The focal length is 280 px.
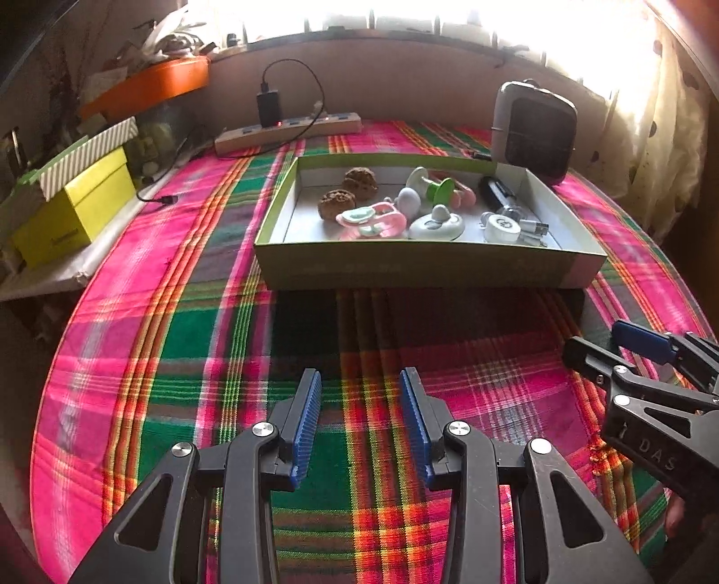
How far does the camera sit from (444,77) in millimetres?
423

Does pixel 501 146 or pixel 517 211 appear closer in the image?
pixel 517 211

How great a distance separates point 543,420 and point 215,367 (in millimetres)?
174

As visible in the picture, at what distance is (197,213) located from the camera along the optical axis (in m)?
0.24

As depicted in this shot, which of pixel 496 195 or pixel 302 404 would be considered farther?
pixel 496 195

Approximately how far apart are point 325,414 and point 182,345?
98mm

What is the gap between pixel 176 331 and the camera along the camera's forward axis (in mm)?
147

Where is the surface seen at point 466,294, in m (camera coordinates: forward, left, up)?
(0.163, -0.067, 0.006)

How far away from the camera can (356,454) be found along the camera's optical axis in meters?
0.11

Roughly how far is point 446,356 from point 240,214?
0.21 m

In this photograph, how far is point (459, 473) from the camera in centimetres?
6.3

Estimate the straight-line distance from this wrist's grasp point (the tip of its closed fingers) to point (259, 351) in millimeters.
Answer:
54

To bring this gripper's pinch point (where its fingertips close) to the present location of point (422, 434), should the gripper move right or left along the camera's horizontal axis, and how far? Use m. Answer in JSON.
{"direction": "right", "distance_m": 0.020}

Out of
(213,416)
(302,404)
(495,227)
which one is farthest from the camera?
(495,227)

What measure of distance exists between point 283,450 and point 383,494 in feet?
0.17

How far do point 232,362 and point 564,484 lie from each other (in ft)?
0.50

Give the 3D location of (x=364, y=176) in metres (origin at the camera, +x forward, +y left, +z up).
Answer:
(0.212, -0.005, 0.107)

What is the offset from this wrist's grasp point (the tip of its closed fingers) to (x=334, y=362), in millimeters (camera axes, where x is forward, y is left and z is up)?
(5, 12, 6)

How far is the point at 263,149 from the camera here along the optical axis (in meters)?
0.37

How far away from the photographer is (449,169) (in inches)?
9.44

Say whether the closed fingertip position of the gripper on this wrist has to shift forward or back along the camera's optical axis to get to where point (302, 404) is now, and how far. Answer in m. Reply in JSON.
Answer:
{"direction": "back", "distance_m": 0.041}

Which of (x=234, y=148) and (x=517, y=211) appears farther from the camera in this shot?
(x=234, y=148)

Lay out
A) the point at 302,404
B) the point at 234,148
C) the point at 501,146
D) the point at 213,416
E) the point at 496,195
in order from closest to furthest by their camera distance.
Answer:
the point at 302,404 < the point at 213,416 < the point at 496,195 < the point at 501,146 < the point at 234,148

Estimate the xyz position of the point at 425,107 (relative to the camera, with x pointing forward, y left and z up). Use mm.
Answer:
(479, -144, 433)

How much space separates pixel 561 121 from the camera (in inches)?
8.43

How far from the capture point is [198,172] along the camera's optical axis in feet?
1.08
